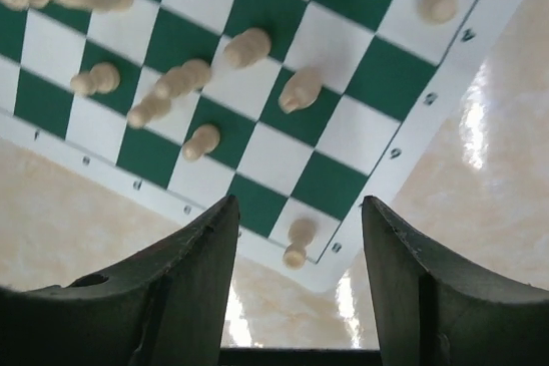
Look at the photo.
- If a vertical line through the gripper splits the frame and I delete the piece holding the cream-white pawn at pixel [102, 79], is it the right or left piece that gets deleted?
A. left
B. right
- A
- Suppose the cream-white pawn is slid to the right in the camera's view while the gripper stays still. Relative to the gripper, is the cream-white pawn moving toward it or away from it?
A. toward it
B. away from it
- A
